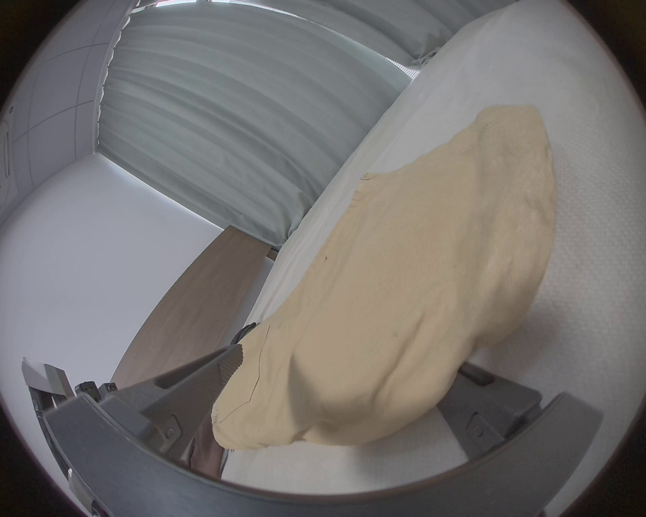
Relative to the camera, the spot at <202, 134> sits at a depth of 86.3 cm.
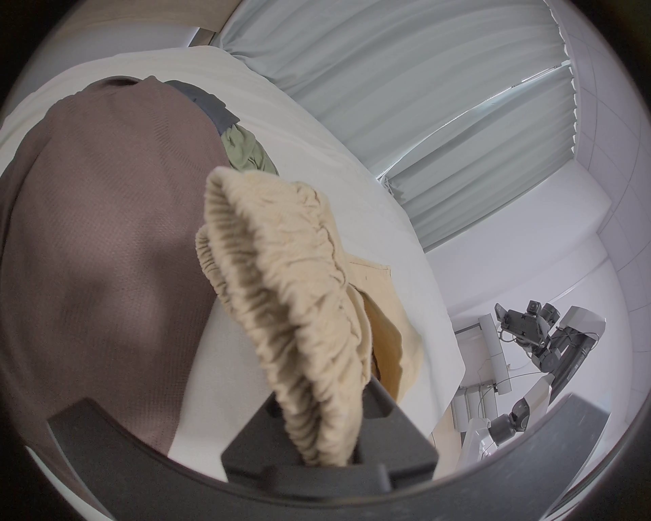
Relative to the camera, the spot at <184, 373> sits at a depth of 9.3 cm.
